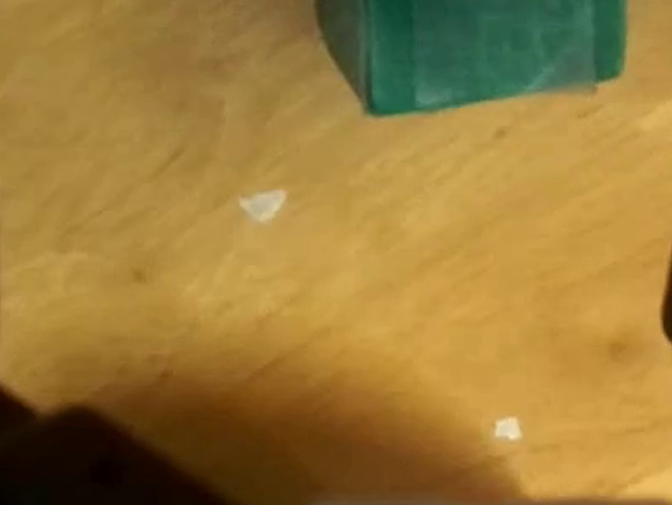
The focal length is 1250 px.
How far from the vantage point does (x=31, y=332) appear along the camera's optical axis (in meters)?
0.220

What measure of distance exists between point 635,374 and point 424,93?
103 millimetres

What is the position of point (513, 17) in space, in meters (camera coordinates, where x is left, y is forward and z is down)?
(-0.023, 0.171, -0.031)

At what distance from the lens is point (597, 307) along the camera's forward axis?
246 millimetres

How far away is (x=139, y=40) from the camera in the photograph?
196 millimetres

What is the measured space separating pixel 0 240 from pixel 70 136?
0.076ft

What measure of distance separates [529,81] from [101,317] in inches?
3.48

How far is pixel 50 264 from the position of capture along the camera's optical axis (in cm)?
21.4

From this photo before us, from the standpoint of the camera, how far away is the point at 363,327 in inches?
9.30

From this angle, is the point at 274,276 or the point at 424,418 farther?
the point at 424,418

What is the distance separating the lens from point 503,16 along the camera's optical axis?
17.1 cm

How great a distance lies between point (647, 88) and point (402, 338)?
0.062m

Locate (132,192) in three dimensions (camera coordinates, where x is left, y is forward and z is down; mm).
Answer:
(34, 210, -10)

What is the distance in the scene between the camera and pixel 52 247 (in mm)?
212

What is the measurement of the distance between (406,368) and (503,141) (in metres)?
0.048

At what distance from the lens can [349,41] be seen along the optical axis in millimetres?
178

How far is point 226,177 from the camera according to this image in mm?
213

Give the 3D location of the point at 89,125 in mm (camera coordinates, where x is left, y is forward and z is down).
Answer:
(40, 201, -21)
